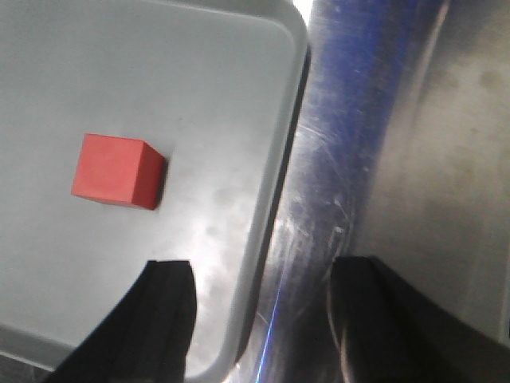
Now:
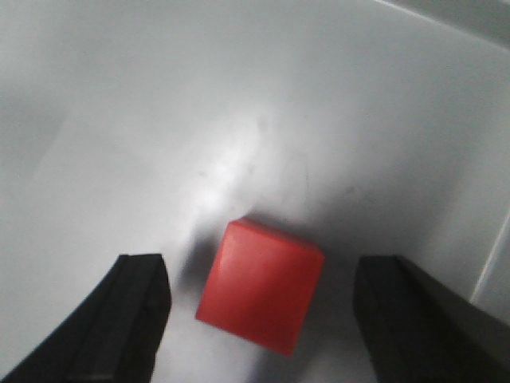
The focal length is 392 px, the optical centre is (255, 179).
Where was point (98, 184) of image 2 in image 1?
[20, 155]
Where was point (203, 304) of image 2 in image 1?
[75, 185]
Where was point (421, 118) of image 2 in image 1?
[215, 71]
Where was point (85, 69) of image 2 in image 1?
[6, 86]
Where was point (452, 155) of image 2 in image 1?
[236, 89]
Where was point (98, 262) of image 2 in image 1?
[25, 206]
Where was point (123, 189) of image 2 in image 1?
[37, 155]
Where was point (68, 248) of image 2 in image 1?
[4, 202]
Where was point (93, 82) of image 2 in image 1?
[12, 92]
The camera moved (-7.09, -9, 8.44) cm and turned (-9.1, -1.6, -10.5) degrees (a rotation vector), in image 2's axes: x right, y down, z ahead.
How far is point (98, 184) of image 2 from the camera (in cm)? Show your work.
Match in image 1: (20, 155)
Lens distortion: small
With the camera's turn undone = (20, 155) rotated by (9.1, 1.6, 10.5) degrees = (42, 50)
Shift in y = 50 - 184 = -134 px
Pixels from centre = 50 - 179 = -129 px
Depth = (focal length * move down - pixels from centre * move ahead) / shift = (392 * (-9) - (-129) * 8.44) / (-134) = (-3528 - (-1088.76)) / (-134) = -2439.24 / (-134) = 18.2 cm
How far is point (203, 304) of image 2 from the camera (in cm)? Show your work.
Match in image 1: (75, 185)
Lens distortion: small
With the camera's turn undone = (75, 185) rotated by (9.1, 1.6, 10.5) degrees = (93, 91)
Shift in y = 91 - 304 = -213 px
Pixels from centre = 91 - 179 = -88 px
Depth = (focal length * move down - pixels from centre * move ahead) / shift = (392 * (-9) - (-88) * 8.44) / (-213) = (-3528 - (-742.72)) / (-213) = -2785.28 / (-213) = 13.1 cm
